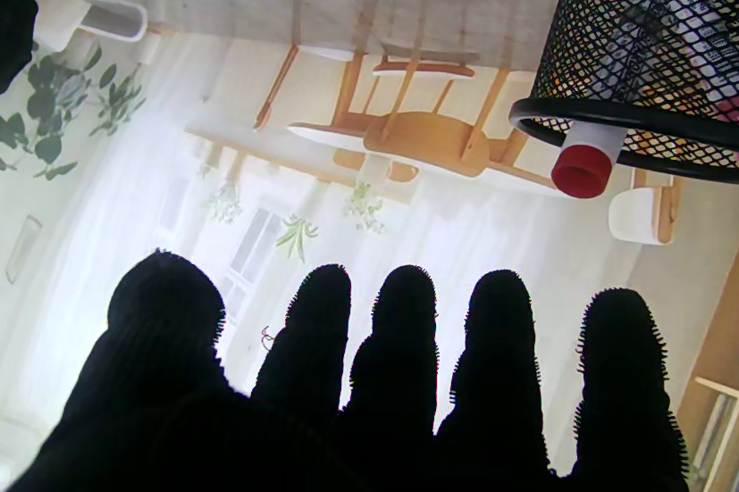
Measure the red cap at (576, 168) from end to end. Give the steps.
Real span: about 1.4 cm
Opposite edges: (557, 159), (607, 183)
Span in pixels = sqrt((607 - 557)^2 + (183 - 159)^2) = 55 px
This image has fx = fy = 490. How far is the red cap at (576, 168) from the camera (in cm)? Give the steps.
Distance from the camera = focal length * real span / span in pixels = 490 * 1.4 / 55 = 12.5 cm
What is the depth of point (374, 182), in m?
0.57
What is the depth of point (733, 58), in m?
0.13
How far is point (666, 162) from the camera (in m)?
0.19
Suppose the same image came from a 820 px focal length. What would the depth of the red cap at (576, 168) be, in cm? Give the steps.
Distance from the camera = focal length * real span / span in pixels = 820 * 1.4 / 55 = 20.9 cm
